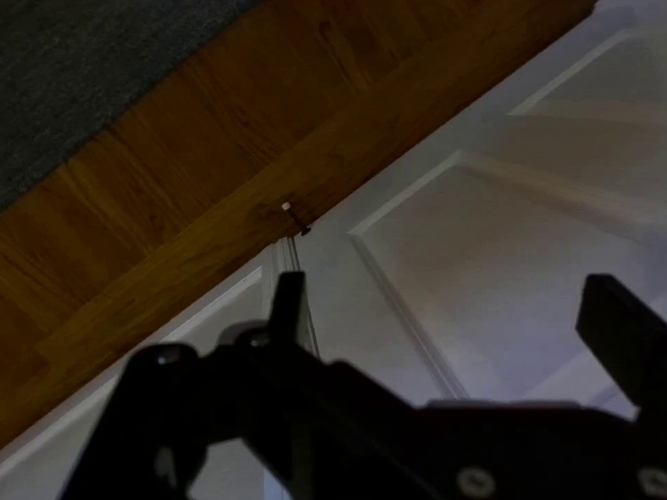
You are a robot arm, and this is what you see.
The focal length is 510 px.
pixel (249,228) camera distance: 1130 mm
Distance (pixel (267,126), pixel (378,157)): 249 mm
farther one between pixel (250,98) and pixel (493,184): pixel (250,98)
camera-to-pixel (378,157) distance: 1125 mm
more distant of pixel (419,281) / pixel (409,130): pixel (409,130)
